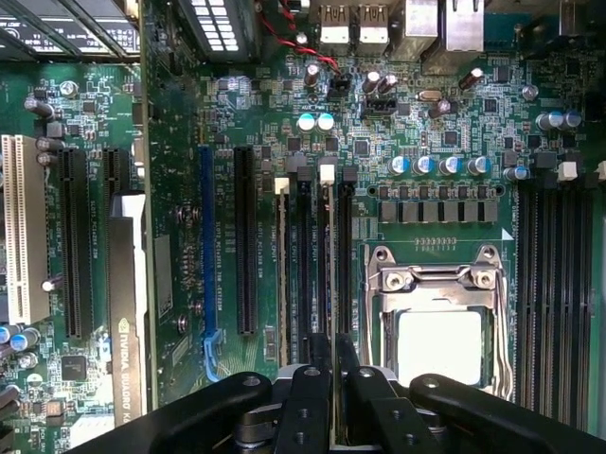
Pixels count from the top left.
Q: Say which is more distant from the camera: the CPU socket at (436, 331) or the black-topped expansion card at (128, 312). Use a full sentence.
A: In terms of distance to the camera, between the CPU socket at (436, 331) and the black-topped expansion card at (128, 312) the larger belongs to the CPU socket.
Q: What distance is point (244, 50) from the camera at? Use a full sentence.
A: The z-distance from the camera to point (244, 50) is 169 mm.
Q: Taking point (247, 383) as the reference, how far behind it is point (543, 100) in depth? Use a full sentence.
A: The camera's distance to point (543, 100) is greater than its distance to point (247, 383) by 89 mm.
